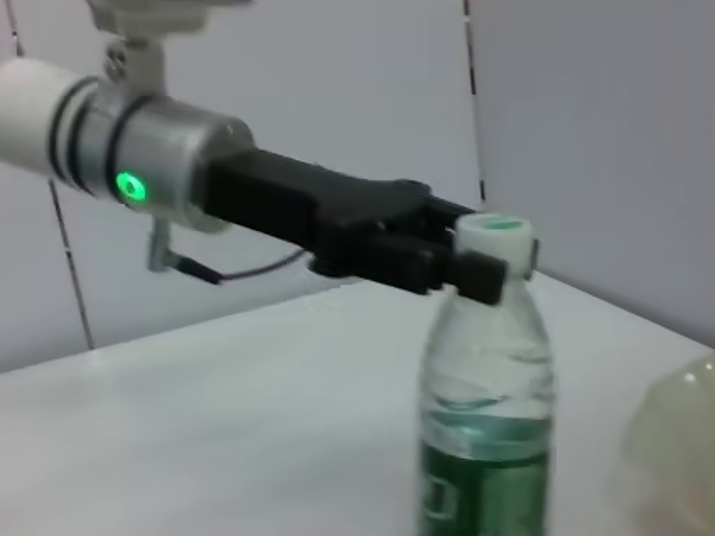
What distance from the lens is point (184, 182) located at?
46.8cm

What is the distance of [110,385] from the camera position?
82.5 centimetres

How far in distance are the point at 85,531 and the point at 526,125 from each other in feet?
1.738

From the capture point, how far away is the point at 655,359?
75.6 cm

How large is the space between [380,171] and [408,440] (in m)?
0.362

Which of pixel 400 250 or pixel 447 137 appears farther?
pixel 447 137

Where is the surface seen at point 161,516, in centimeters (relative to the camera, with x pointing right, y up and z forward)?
(-12.0, -15.2, 62.4)

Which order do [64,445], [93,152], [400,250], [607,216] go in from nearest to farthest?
[400,250] → [93,152] → [64,445] → [607,216]

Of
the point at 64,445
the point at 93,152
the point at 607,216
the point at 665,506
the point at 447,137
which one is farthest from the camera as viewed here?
the point at 447,137

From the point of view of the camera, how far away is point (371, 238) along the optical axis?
433 millimetres

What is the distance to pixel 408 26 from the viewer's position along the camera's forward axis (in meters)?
0.945

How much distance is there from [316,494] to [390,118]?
44.2cm

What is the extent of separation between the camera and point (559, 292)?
2.983 ft

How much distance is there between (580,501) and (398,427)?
15.2 cm

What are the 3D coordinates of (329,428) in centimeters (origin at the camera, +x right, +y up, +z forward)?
(-1.9, -11.2, 70.8)

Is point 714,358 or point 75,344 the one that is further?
point 75,344

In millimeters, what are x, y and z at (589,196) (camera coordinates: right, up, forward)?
(197, 61, 870)

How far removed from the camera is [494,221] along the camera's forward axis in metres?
0.442

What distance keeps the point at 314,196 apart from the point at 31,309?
20.10 inches

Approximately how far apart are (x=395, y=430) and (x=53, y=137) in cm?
31.9

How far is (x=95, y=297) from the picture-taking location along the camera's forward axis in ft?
2.953

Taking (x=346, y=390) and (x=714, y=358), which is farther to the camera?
(x=346, y=390)

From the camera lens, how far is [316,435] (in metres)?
0.702
